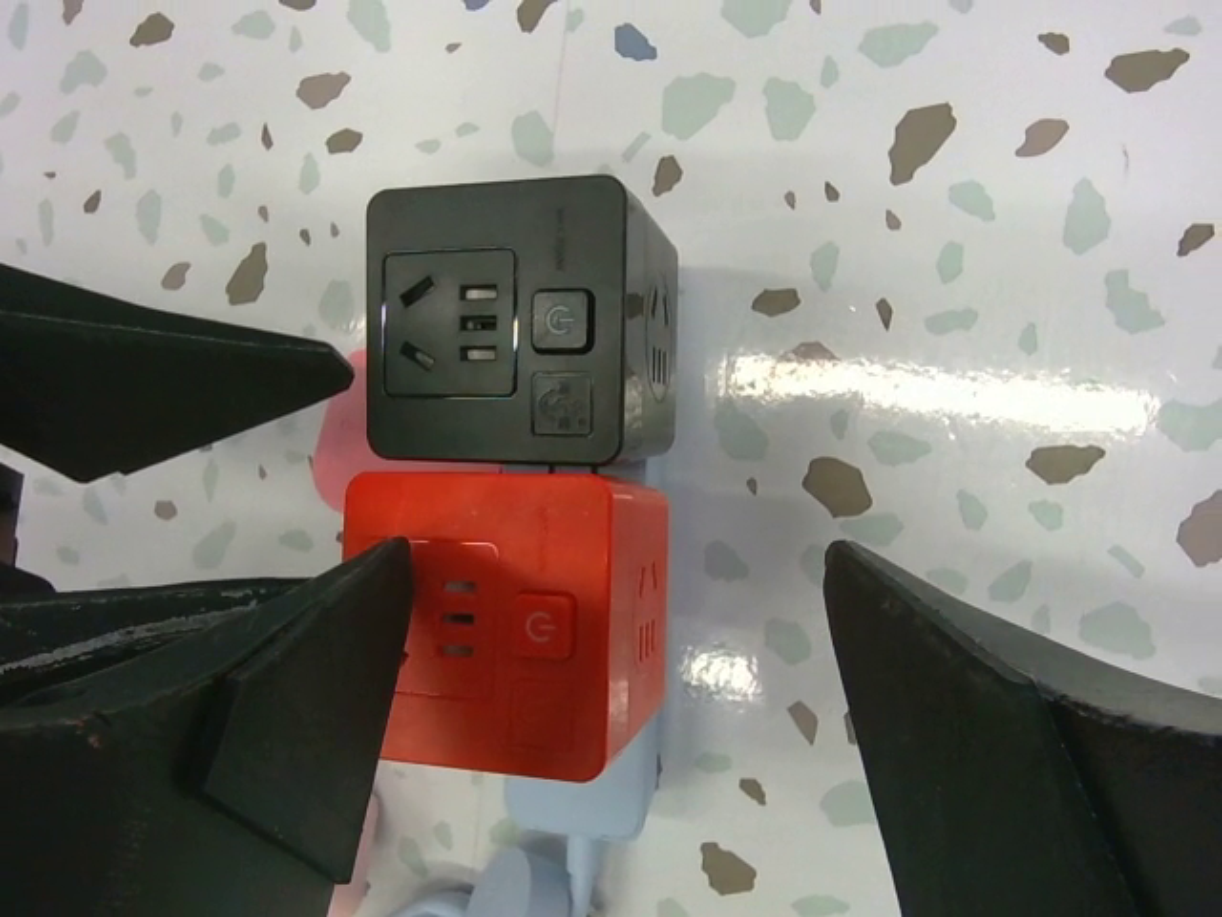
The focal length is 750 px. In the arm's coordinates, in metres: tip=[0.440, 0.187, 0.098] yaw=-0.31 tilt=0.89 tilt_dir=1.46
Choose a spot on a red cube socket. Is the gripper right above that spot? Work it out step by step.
Red cube socket: at (506, 650)
Where the gripper would land: (619, 560)
Error right in the image: about -0.022 m
Error up in the image: about -0.017 m
Image right, in the arm's axes = (cos(yaw), sin(yaw)) = (cos(-0.31), sin(-0.31)) = (0.952, -0.305)
Image up, in the arm's axes = (-sin(yaw), cos(yaw)) = (0.305, 0.952)
Move = error right * image right + error up * image up = -0.022 * (0.952, -0.305) + (-0.017) * (0.305, 0.952) = (-0.026, -0.009) m
Target = tip + move = (0.440, 0.187) + (-0.026, -0.009) = (0.414, 0.178) m
Length of the move = sqrt((-0.026)^2 + (-0.009)^2) = 0.028 m
Lined up (within 0.02 m)? 0.028 >= 0.02, so no
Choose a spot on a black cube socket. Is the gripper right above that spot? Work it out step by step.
Black cube socket: at (516, 316)
Where the gripper would land: (619, 560)
Error right in the image: about -0.023 m
Error up in the image: about 0.049 m
Image right, in the arm's axes = (cos(yaw), sin(yaw)) = (cos(-0.31), sin(-0.31)) = (0.952, -0.305)
Image up, in the arm's axes = (-sin(yaw), cos(yaw)) = (0.305, 0.952)
Move = error right * image right + error up * image up = -0.023 * (0.952, -0.305) + 0.049 * (0.305, 0.952) = (-0.007, 0.054) m
Target = tip + move = (0.440, 0.187) + (-0.007, 0.054) = (0.433, 0.241) m
Length of the move = sqrt((-0.007)^2 + 0.054^2) = 0.054 m
Lined up (within 0.02 m)? 0.054 >= 0.02, so no
